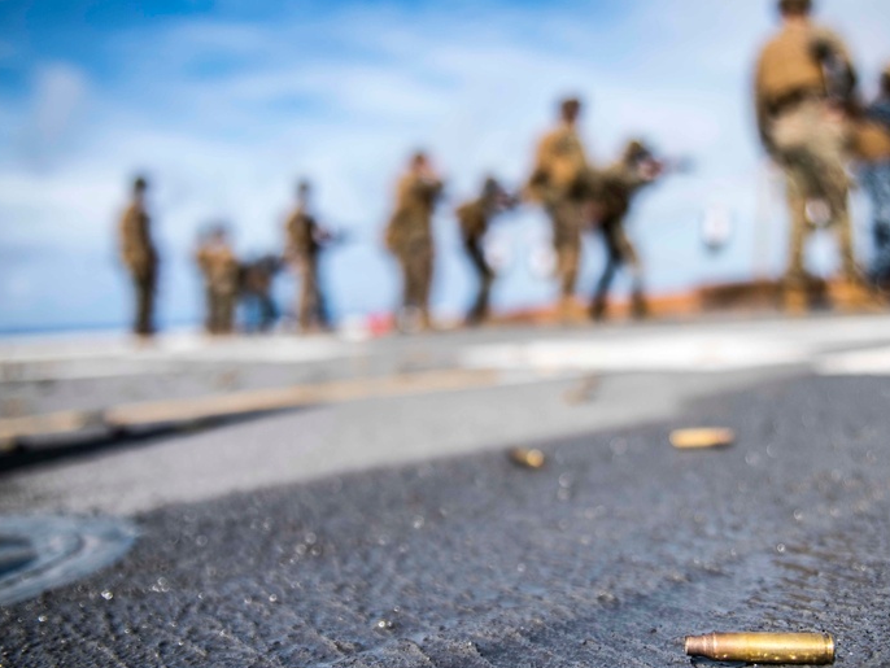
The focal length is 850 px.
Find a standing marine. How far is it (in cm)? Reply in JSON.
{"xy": [808, 131], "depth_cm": 473.5}
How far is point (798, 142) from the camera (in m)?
4.76
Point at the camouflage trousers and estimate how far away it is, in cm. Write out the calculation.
Pixel: (814, 180)
Endpoints: (803, 283), (806, 101)
Size in the image = √((806 − 803)² + (283 − 101)²) = 182 px
Actual size ≈ 101.1 cm
Distance = focal length × actual size / size in the image = 850 × 101.1 / 182 = 472.2 cm
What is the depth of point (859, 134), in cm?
571.9
